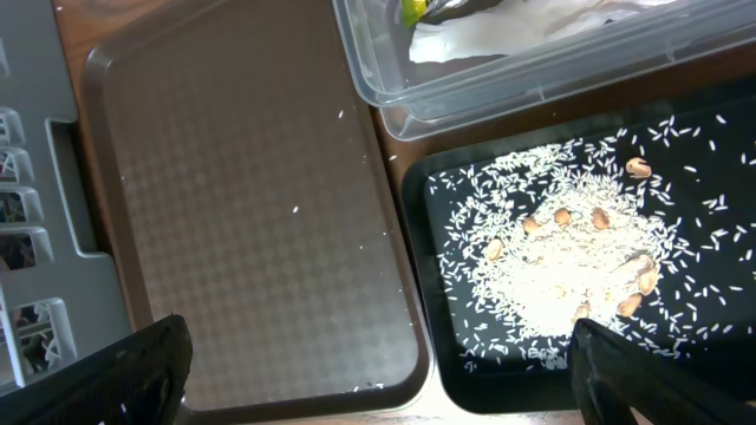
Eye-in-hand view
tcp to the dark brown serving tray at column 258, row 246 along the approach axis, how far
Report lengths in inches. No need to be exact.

Approximately 9 inches.

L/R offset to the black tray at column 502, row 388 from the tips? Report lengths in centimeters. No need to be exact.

Roughly 10 centimeters right.

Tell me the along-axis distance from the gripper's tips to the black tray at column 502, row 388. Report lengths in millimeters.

About 139 millimeters, forward only.

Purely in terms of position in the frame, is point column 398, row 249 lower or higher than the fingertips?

Point column 398, row 249 is higher in the frame.

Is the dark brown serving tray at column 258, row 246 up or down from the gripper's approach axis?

Move down.

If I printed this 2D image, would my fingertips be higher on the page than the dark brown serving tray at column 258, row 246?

No.

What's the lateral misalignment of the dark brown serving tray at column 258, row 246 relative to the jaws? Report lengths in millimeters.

Looks like 110 millimeters left.

